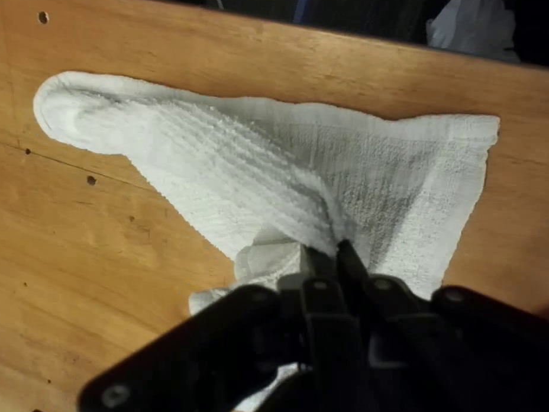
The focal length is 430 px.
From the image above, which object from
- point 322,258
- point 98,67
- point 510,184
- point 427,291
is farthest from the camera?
point 98,67

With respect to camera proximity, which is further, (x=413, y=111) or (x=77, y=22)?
(x=77, y=22)

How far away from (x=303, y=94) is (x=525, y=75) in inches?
4.83

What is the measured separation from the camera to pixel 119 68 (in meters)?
0.319

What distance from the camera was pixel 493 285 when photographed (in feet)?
0.958

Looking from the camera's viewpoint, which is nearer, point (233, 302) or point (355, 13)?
point (233, 302)

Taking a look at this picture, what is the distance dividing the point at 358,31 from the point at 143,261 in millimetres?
917

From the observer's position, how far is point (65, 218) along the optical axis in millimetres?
399

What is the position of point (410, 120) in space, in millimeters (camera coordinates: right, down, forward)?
(81, -51, 265)

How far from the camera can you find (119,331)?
0.437 meters

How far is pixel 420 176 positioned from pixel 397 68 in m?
0.066

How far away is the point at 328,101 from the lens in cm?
28.0

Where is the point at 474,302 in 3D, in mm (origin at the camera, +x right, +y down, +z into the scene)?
(54, 26, 122)

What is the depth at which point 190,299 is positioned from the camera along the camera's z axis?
369mm

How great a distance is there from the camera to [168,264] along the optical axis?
37.9cm

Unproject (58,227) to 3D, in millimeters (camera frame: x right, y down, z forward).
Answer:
(-209, 21, 407)

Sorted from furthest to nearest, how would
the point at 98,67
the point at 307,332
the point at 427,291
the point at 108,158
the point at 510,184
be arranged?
the point at 108,158 > the point at 98,67 > the point at 427,291 > the point at 510,184 > the point at 307,332

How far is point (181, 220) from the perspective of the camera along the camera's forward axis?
1.162 ft

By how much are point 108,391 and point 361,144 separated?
0.740ft

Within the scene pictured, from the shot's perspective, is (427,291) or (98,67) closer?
(427,291)

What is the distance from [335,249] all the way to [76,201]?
0.306m

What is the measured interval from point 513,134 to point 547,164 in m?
0.026

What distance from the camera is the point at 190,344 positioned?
0.323 ft
